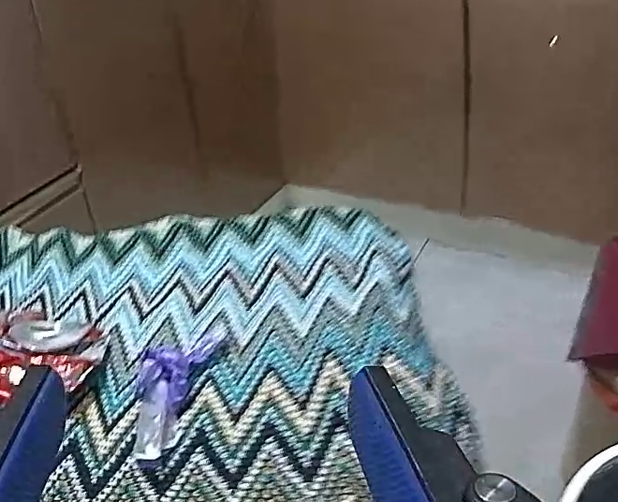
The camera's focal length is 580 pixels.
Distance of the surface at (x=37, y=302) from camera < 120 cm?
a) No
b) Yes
b)
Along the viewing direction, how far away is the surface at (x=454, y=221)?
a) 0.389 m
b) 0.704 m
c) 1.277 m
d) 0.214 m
c)
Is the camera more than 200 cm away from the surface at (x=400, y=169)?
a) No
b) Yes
a)
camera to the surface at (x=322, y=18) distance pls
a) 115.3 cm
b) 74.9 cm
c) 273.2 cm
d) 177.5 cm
a)
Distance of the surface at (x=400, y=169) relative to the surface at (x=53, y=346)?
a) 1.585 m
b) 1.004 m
b)
